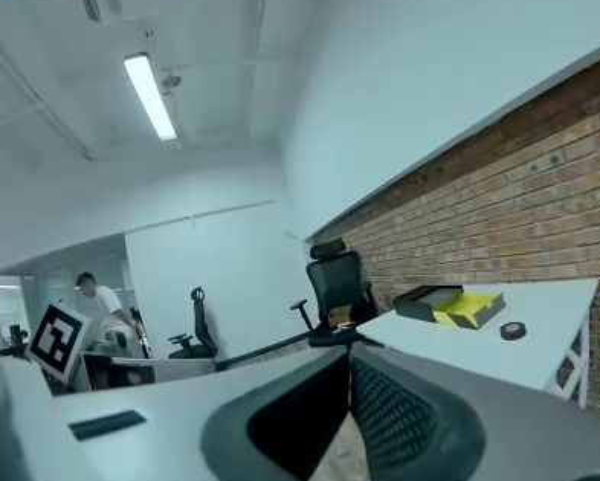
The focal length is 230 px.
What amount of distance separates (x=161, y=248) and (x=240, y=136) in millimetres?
1951

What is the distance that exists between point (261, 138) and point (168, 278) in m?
2.42

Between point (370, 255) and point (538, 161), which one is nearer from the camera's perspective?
point (538, 161)

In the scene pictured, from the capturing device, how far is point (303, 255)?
3.41 metres

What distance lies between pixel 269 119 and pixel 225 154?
2.910 ft

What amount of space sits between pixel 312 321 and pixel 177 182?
2778 mm

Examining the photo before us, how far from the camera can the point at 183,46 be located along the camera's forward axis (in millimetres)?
1619

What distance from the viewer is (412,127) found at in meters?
0.94

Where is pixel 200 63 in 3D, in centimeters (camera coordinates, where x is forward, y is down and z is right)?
(183.1, -160.8, -100.5)

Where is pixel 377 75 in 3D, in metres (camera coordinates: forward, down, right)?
(1.061, -0.927, 0.394)

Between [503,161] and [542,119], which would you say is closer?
[542,119]

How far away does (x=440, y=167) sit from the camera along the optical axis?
988 mm

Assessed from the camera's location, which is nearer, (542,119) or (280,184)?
(542,119)

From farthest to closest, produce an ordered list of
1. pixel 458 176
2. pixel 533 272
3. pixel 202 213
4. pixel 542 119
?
pixel 202 213, pixel 458 176, pixel 533 272, pixel 542 119

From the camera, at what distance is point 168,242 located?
313.2 cm

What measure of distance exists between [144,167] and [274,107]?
6.919 ft

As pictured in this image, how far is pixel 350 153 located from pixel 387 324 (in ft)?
3.90

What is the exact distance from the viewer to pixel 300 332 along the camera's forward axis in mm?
3248

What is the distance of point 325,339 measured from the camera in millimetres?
1613

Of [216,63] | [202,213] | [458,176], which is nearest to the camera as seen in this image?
[458,176]

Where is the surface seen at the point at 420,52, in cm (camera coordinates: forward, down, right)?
(74.7, -84.4, 49.1)

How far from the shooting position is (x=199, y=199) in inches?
129.17

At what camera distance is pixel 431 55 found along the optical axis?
704mm
